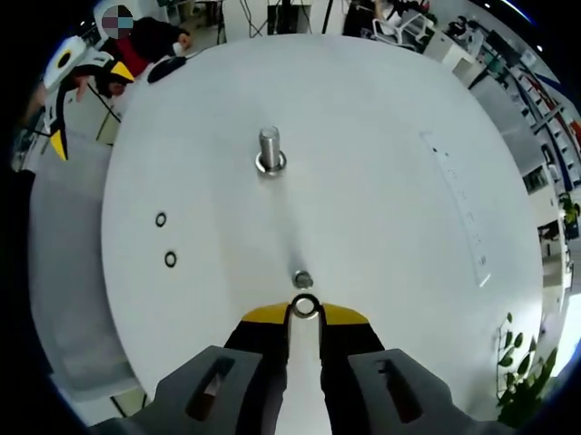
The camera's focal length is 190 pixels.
Taking depth into account, what's the distance between the small upright bolt at pixel (302, 279) and the small washer at pixel (306, 307) (inches)? Return JSON.
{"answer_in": 2.9}
Estimate the distance from the camera to the white power strip at pixel (458, 203). Give it in inches. Return JSON.
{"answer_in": 9.5}
Find the depth of the small washer at pixel (306, 307). Give it in inches. Return JSON.
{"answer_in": 4.6}
distance camera the large upright bolt at pixel (270, 149)
Give it in inches. Return JSON.
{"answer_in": 7.0}
What's the depth of the small upright bolt at pixel (302, 279) in this frame (inches)? Return JSON.
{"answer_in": 7.6}
point (349, 314) further than 5 inches from cam
Return JSON.
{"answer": false}
